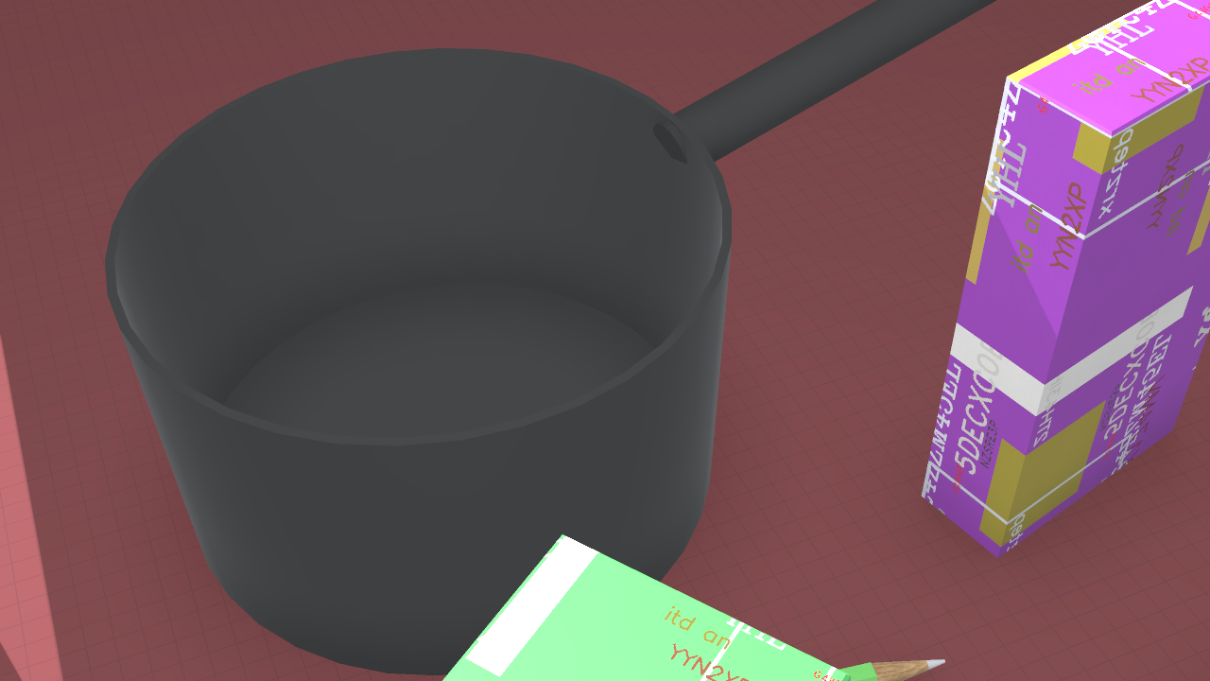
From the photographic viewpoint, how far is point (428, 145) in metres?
0.572

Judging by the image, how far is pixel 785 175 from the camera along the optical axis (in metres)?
0.677

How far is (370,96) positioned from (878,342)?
0.224 meters

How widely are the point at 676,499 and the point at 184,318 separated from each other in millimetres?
190

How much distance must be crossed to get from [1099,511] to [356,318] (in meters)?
0.299

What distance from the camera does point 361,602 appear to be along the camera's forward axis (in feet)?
1.502

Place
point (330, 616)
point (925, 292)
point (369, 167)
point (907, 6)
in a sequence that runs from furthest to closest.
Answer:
1. point (925, 292)
2. point (369, 167)
3. point (907, 6)
4. point (330, 616)

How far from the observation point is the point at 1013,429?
476mm

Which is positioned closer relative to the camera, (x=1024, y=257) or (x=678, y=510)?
(x=1024, y=257)

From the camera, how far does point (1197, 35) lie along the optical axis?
42.4 centimetres

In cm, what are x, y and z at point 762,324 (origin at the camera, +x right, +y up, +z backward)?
(6.5, 0.6, -60.4)

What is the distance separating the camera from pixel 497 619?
295mm

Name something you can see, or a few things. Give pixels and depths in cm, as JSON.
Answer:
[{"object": "pot", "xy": [443, 317], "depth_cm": 60.4}]

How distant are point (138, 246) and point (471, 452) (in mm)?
156

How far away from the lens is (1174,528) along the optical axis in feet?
1.718

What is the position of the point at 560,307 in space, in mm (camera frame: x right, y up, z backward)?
(-19, 13, -607)

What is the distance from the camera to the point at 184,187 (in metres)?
0.515

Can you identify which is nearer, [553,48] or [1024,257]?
[1024,257]
